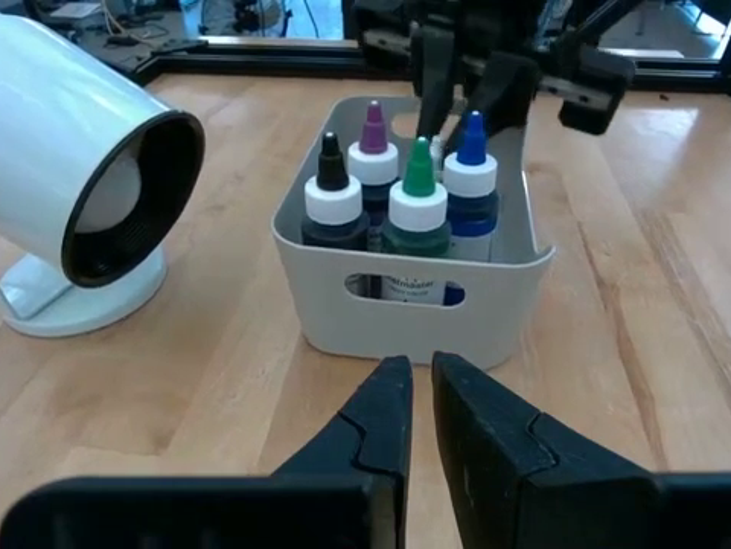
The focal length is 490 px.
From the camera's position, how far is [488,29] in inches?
11.38

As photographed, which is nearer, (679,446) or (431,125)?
(679,446)

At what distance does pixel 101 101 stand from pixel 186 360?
13.6cm

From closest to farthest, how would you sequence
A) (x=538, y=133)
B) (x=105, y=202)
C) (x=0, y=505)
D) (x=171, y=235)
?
1. (x=0, y=505)
2. (x=105, y=202)
3. (x=171, y=235)
4. (x=538, y=133)

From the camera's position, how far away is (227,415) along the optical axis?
24.5 centimetres

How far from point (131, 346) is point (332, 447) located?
25.2 centimetres

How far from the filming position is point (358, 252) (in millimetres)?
238

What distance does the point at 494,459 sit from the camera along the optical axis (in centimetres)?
6.8

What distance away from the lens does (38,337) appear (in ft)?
0.939

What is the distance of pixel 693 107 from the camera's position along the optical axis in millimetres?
540

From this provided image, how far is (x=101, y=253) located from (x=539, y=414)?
259 millimetres

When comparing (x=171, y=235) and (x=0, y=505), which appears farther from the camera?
(x=171, y=235)

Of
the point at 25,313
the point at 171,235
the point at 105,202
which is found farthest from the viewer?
the point at 171,235

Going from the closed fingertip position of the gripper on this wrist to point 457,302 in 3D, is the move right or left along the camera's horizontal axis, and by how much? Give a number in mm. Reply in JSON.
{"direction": "right", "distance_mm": 34}

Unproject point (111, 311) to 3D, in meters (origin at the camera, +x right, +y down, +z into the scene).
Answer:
(-0.150, 0.022, 0.293)

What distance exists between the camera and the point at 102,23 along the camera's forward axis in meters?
3.489

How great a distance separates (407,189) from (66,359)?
8.28 inches

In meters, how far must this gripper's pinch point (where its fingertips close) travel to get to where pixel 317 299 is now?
0.137

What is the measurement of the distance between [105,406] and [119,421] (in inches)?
0.53

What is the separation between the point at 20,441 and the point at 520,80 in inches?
12.71

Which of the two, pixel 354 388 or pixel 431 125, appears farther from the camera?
pixel 431 125

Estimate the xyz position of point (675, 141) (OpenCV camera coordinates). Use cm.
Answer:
(30.3, -13.0, 47.7)

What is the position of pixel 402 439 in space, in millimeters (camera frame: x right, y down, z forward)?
(5, 23, 68)

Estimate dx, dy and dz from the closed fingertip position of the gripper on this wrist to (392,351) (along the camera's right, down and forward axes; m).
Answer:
(0.003, 0.020, 0.152)

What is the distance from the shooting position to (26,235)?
220mm

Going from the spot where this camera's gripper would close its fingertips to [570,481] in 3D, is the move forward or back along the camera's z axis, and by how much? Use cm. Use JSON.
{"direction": "back", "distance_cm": 5.5}

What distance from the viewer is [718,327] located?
0.284 metres
